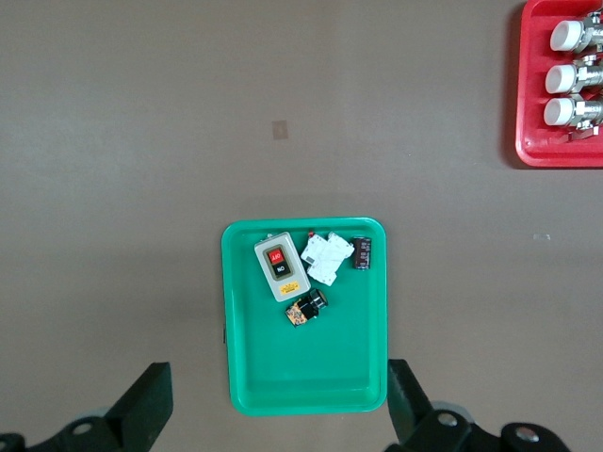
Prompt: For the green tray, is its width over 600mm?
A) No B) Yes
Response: A

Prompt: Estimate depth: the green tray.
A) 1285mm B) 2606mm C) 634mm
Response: C

